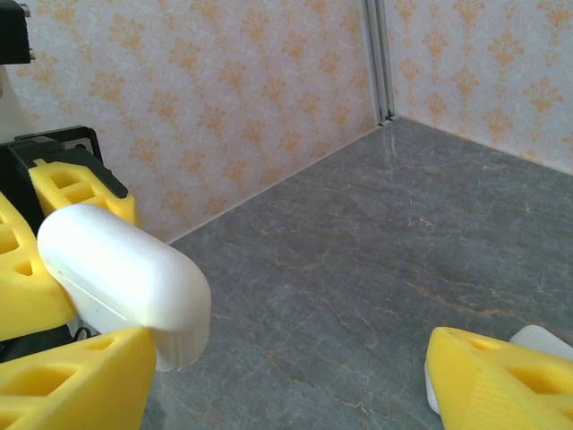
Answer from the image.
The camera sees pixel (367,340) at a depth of 41.5 centimetres.
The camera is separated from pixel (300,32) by 70.0 centimetres.
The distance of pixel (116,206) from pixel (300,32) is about 67.3 centimetres.
